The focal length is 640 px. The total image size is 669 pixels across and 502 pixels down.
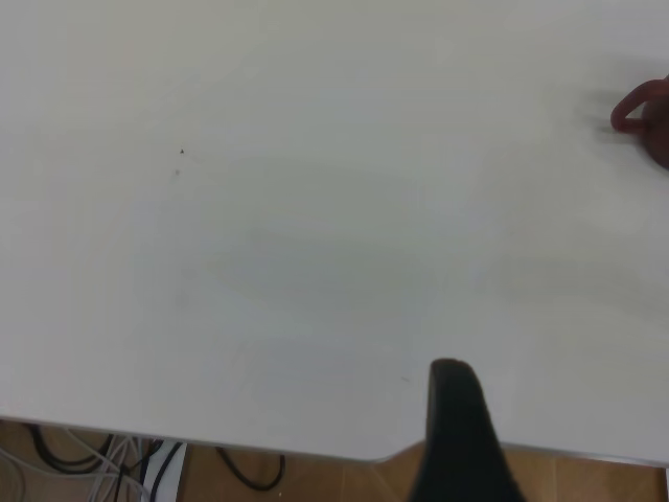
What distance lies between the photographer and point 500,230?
1.806 ft

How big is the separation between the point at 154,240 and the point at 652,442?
0.417m

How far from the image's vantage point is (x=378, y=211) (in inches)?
21.72

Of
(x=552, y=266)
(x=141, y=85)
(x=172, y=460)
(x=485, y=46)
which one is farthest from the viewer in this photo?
(x=172, y=460)

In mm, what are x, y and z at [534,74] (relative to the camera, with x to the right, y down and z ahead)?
(188, -179, 628)

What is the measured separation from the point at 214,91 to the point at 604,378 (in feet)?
1.367

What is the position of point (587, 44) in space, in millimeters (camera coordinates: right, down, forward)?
(247, -215, 649)

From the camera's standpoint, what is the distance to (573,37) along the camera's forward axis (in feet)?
2.139

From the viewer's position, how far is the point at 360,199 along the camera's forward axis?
556mm

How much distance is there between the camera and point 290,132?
0.582 meters

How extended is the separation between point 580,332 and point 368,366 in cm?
17.3

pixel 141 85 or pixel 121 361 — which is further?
pixel 141 85

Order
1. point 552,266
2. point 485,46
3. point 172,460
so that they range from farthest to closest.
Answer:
point 172,460, point 485,46, point 552,266

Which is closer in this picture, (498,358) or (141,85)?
(498,358)

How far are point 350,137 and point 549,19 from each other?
0.256 meters

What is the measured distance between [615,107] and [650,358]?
0.814 feet

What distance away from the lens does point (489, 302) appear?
521 mm

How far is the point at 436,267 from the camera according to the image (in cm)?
53.2

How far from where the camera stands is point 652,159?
1.940 ft

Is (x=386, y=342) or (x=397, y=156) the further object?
(x=397, y=156)

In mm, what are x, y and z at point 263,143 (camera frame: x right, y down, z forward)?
(-70, -103, 575)

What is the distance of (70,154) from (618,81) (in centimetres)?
51.5

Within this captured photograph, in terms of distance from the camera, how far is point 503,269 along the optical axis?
0.535 m
